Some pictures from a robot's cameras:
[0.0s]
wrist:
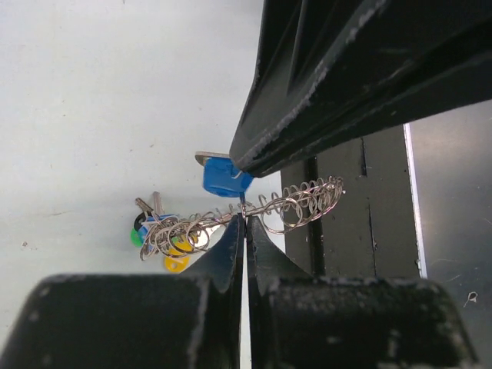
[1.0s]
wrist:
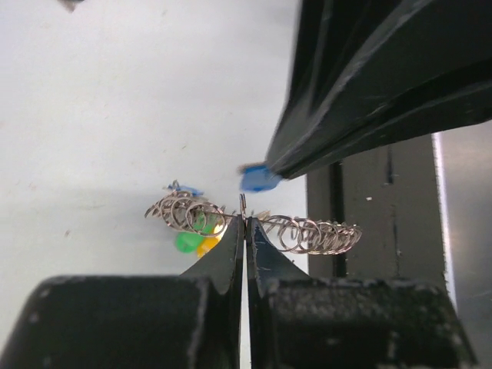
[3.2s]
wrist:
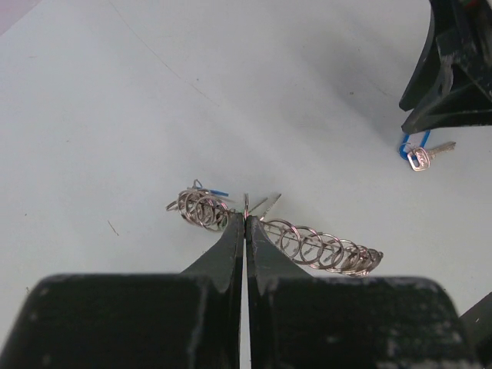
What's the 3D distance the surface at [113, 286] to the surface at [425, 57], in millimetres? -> 288
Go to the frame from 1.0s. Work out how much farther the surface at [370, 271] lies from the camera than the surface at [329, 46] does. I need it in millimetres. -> 234
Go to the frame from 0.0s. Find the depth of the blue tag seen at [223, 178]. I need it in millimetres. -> 126
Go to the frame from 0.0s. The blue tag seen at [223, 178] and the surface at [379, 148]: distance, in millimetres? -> 281
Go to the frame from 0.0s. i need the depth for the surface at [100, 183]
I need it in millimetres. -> 289
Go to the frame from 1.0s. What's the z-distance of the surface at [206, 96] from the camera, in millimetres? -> 335
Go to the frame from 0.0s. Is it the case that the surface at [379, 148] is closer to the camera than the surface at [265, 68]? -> No
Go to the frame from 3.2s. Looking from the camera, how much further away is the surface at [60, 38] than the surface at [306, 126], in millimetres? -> 94
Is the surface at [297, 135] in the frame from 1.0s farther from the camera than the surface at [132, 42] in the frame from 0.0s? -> No
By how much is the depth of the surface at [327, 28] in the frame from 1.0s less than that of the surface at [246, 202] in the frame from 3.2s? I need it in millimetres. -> 259
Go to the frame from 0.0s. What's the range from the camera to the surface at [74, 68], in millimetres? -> 300
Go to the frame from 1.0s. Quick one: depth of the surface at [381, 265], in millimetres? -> 324
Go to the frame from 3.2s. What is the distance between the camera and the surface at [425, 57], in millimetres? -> 243
